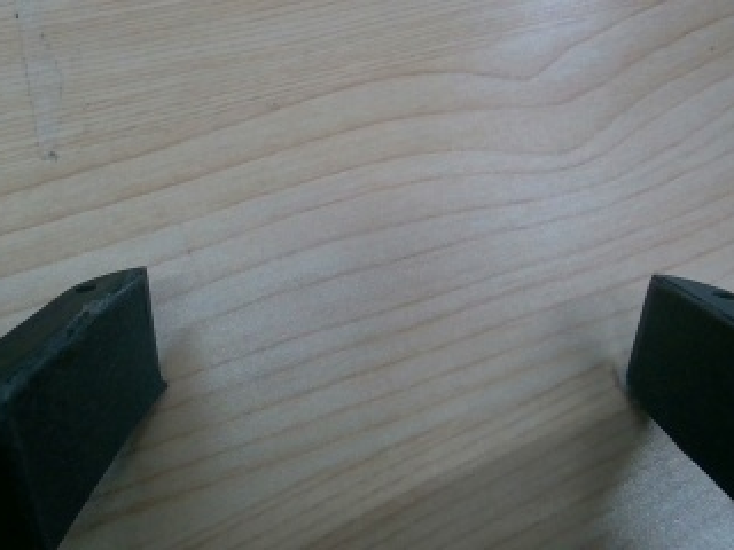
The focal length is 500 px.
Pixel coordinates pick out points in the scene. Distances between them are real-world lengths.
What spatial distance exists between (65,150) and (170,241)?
38 mm

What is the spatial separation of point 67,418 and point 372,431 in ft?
0.174

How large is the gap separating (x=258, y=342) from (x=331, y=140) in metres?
0.054

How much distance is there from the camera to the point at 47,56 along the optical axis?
0.129 meters

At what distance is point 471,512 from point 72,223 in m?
0.104

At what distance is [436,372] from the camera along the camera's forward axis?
101 mm

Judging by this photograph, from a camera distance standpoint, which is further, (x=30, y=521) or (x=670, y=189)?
(x=670, y=189)

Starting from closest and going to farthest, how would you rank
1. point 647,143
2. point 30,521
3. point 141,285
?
point 30,521, point 141,285, point 647,143

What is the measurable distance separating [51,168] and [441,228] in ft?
0.308

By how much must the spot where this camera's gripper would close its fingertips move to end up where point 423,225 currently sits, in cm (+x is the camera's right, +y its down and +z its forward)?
(0.8, -1.9, 0.1)

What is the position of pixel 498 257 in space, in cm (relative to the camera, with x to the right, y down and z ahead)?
(2.9, -0.4, 11.2)

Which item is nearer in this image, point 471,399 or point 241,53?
point 471,399

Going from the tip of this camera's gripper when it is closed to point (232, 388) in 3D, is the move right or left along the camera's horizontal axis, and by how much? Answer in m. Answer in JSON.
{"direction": "left", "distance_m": 0.032}

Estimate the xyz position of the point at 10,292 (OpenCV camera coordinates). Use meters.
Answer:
(-0.077, 0.004, 0.103)

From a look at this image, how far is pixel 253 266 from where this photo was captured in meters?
0.109

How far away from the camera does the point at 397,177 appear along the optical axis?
120mm

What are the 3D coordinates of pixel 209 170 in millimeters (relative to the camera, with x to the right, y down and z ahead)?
(-38, -25, 118)

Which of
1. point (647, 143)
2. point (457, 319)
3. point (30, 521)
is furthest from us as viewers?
point (647, 143)

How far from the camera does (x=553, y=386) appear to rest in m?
0.101

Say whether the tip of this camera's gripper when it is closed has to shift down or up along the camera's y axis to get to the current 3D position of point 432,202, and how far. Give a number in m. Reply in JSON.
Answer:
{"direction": "up", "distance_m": 0.024}

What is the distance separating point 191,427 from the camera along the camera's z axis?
0.094 metres

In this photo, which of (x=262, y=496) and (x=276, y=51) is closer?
(x=262, y=496)

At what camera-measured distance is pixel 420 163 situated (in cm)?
12.2

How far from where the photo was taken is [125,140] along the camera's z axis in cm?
12.0

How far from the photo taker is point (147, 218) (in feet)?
0.367

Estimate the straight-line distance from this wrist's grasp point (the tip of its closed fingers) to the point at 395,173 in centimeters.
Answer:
3.3
